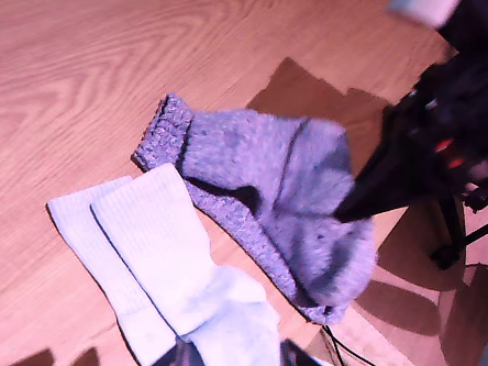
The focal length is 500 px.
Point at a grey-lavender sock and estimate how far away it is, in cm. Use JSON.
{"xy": [268, 176], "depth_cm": 40.8}
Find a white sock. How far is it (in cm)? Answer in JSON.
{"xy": [214, 306], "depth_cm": 35.1}
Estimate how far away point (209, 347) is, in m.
0.30
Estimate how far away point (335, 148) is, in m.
0.39
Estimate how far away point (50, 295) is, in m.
0.33
